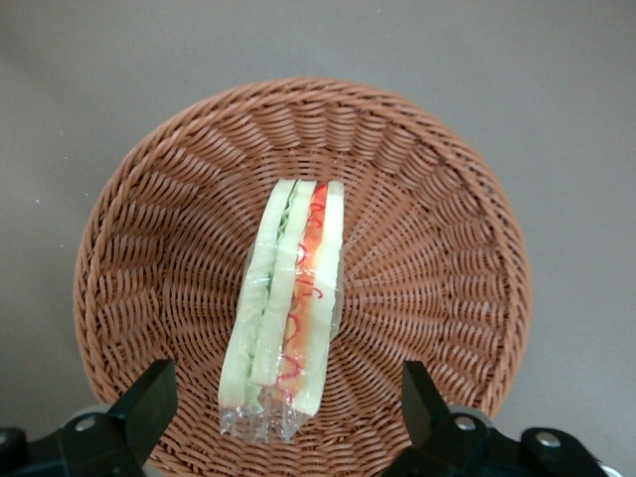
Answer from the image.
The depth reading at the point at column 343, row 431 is 30.1 cm.
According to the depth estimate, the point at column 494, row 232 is 24.4 cm from the camera.
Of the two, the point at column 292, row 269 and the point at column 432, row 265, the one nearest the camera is the point at column 292, row 269.
